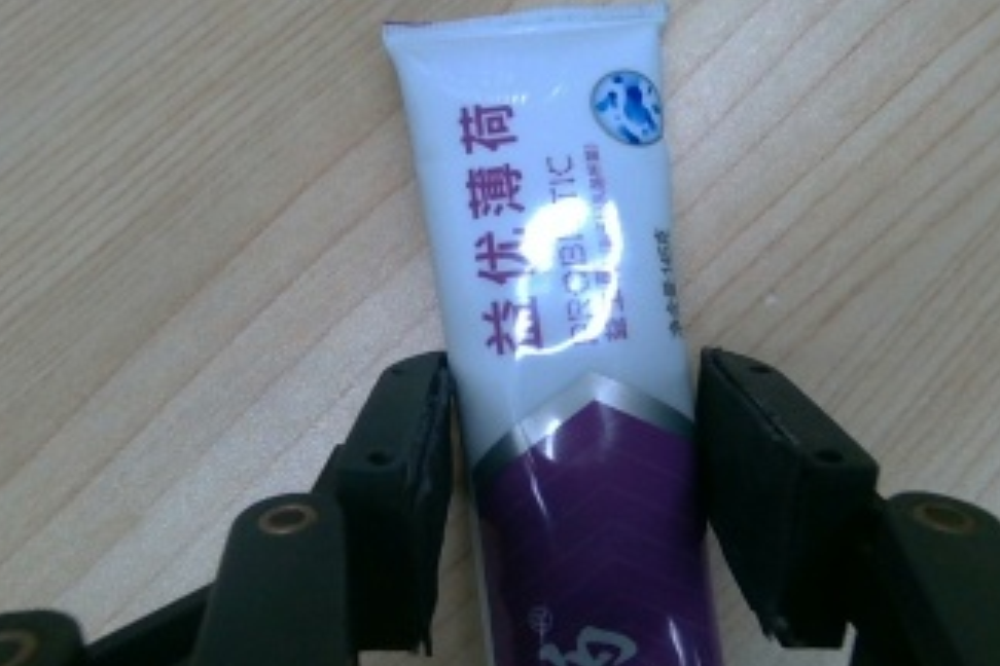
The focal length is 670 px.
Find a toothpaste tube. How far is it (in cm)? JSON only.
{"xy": [532, 84], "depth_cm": 10.1}
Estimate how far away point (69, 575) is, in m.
0.112
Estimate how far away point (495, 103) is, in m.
0.100
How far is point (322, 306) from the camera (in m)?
0.113
